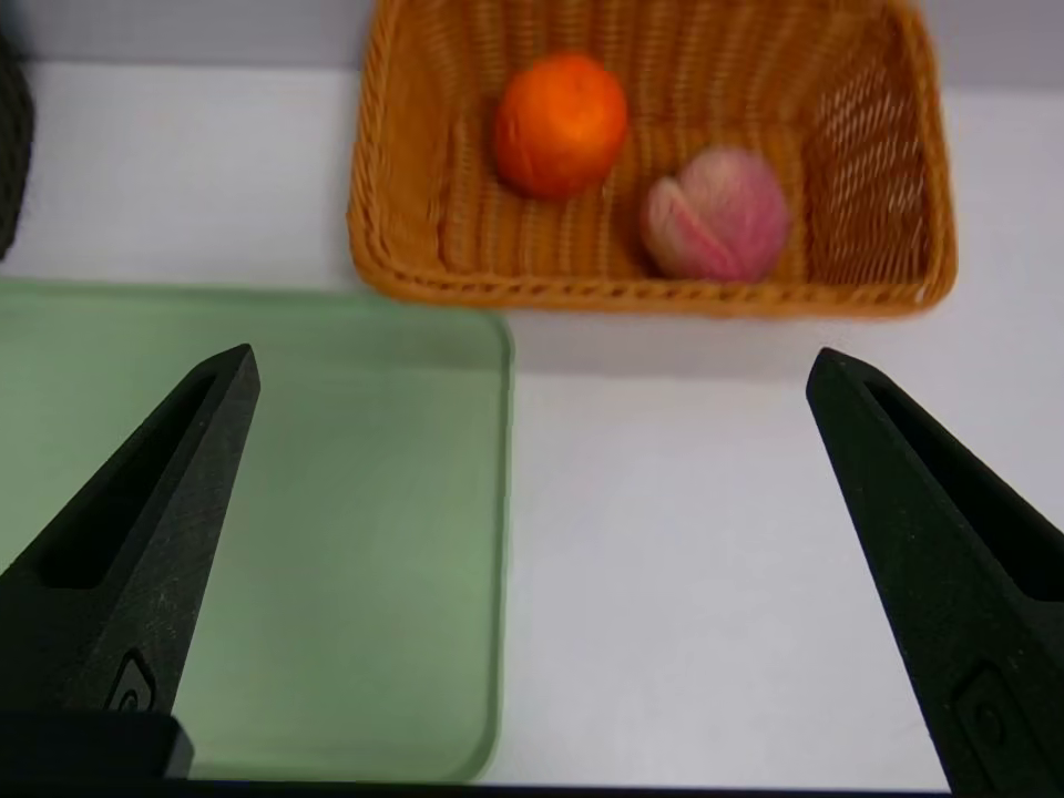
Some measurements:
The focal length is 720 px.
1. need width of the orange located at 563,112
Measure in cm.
7.1 centimetres.
